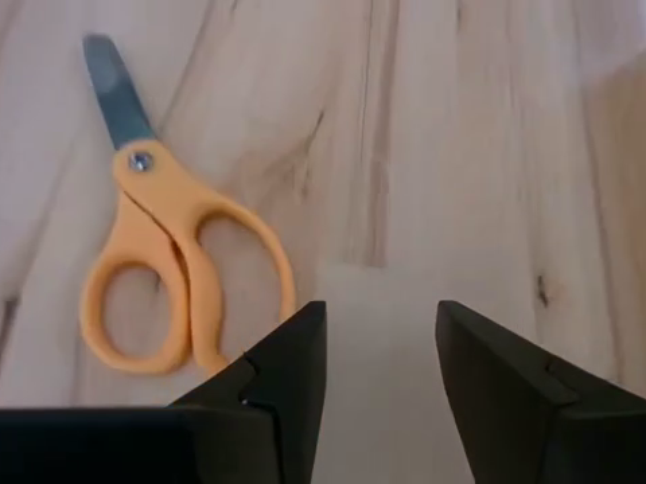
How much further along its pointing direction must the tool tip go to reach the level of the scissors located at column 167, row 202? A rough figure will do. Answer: 3 cm forward.
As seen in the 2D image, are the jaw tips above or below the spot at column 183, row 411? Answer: Above.
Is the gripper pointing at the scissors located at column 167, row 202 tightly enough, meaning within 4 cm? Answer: no
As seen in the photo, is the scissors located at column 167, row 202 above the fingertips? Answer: Yes.
